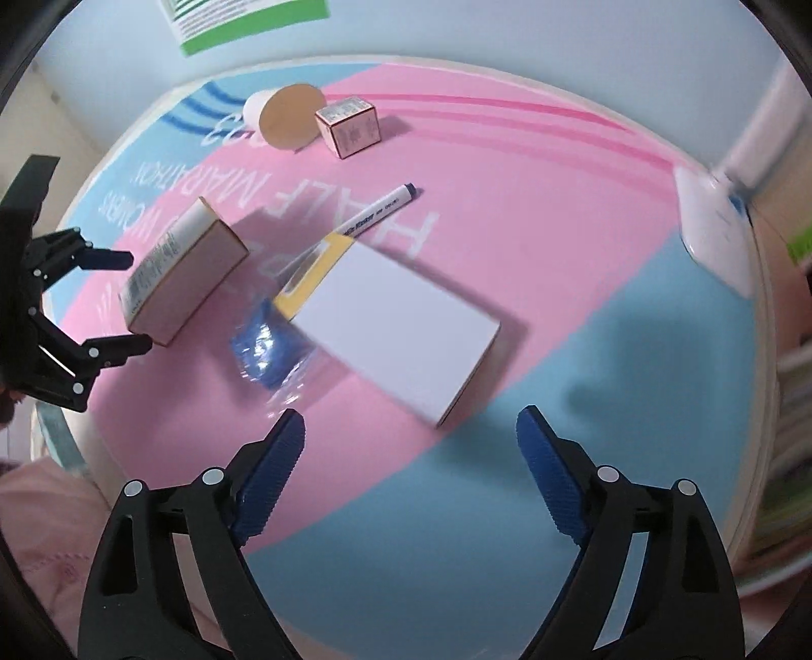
Teleop here, how wide is the white box at [404, 333] so I can set the jaws? Reply in plain English.
Answer: Just about 0.059m.
Looking at this photo, what's the depth of the white box at [404, 333]? Reply in plain English.
Answer: Depth: 0.153m.
What is the Euclidean distance between the small printed cardboard box at [348, 125] and the white marker pen at [404, 193]? Reply in plain English.
Answer: I'd say 0.086m.
